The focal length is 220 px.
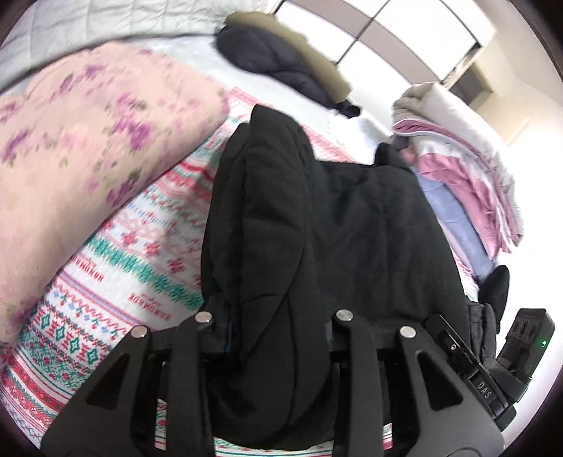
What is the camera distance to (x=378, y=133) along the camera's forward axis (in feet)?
3.026

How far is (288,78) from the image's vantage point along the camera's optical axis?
2.034ft

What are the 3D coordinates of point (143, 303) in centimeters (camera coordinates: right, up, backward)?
(-10.0, -6.3, -13.8)

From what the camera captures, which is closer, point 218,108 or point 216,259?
point 216,259

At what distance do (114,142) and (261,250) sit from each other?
0.138 m

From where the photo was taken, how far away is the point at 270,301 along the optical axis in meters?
0.082

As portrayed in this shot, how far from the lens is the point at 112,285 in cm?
13.1

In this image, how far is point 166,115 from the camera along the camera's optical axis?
6.95 inches

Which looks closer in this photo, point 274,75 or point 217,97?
point 217,97

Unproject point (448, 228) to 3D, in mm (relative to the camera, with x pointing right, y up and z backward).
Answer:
(728, -23, -667)

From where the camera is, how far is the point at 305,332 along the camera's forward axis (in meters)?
0.071

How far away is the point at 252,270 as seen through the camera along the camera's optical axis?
9.2 cm

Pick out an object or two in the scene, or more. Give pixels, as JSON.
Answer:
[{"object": "pink floral pillow", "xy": [88, 140]}, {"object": "large black quilted coat", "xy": [352, 218]}]

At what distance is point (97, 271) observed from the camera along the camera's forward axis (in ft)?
0.422

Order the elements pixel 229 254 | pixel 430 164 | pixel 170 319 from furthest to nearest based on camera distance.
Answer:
pixel 430 164 > pixel 170 319 > pixel 229 254

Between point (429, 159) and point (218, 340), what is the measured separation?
2.624 feet

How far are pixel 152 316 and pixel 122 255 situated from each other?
0.056 meters

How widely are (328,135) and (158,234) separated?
527 mm
